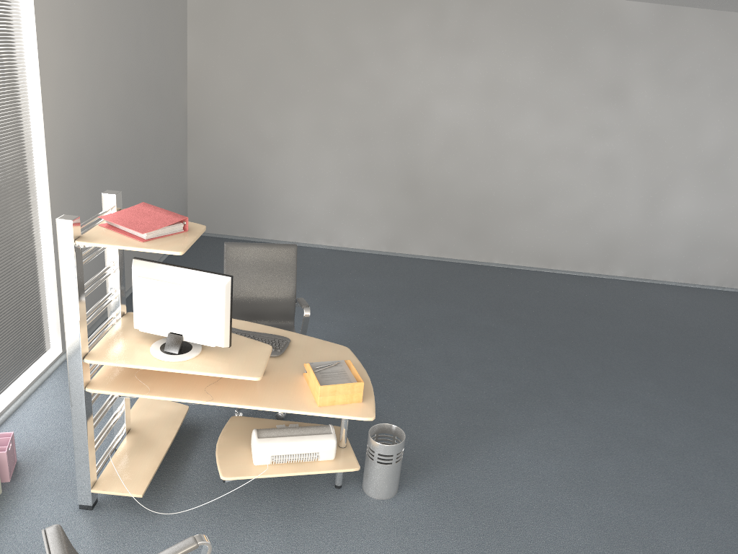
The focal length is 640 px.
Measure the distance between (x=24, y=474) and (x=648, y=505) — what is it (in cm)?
357

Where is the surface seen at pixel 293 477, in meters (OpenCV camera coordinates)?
(-0.44, 1.16, 3.71)

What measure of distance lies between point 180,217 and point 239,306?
1.36m

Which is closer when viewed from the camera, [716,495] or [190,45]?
[716,495]

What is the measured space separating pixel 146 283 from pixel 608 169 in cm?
568

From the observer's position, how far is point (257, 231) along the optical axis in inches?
297

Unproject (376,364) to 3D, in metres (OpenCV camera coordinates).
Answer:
(0.06, 0.69, 5.06)

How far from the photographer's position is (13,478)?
3468 mm

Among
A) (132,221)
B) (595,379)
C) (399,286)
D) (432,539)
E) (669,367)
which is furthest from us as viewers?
(399,286)

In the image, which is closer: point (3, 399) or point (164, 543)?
point (164, 543)

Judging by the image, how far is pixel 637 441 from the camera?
14.5 ft

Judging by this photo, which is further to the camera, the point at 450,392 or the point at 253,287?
the point at 450,392

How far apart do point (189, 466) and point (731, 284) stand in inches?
263

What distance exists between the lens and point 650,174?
7.16 meters

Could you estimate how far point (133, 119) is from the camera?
18.2ft

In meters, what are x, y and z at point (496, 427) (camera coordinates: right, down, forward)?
(0.88, 1.03, 4.40)

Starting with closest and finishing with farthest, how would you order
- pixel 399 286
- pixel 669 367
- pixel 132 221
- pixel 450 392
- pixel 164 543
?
pixel 132 221
pixel 164 543
pixel 450 392
pixel 669 367
pixel 399 286

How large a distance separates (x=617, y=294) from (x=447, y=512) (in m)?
4.37

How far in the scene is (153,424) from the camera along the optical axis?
3814 millimetres

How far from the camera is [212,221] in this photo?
24.6ft

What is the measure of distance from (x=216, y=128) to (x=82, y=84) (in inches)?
103

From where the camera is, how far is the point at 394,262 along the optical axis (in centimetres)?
735

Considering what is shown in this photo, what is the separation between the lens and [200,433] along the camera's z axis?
4011mm
